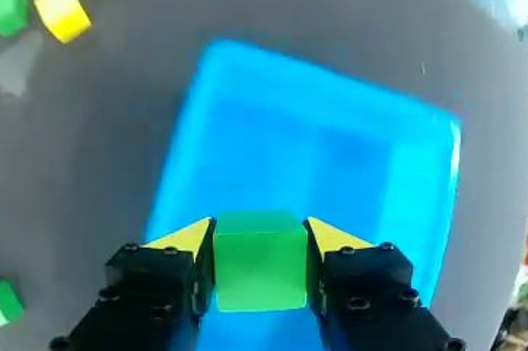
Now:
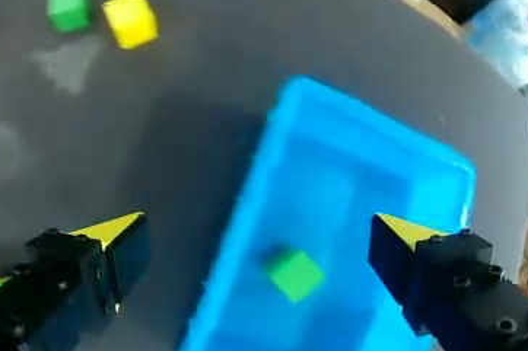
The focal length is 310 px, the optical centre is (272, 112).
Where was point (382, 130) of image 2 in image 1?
[334, 93]
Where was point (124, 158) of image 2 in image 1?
[70, 154]
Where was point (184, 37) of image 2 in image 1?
[118, 17]
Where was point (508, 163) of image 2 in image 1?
[507, 116]
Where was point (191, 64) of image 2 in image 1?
[127, 45]
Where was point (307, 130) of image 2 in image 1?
[252, 100]
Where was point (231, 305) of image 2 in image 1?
hidden
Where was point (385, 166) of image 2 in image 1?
[355, 132]
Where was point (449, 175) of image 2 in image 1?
[431, 138]
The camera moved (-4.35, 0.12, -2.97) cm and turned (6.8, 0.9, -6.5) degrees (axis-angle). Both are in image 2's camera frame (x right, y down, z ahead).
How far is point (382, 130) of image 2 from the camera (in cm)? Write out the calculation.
Match in image 1: (334, 93)
Lens distortion: too large to triangulate
Depth by eye ~ 20.3 cm
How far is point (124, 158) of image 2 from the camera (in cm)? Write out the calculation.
Match in image 1: (70, 154)
Lens distortion: too large to triangulate
Depth by eye ~ 21.5 cm
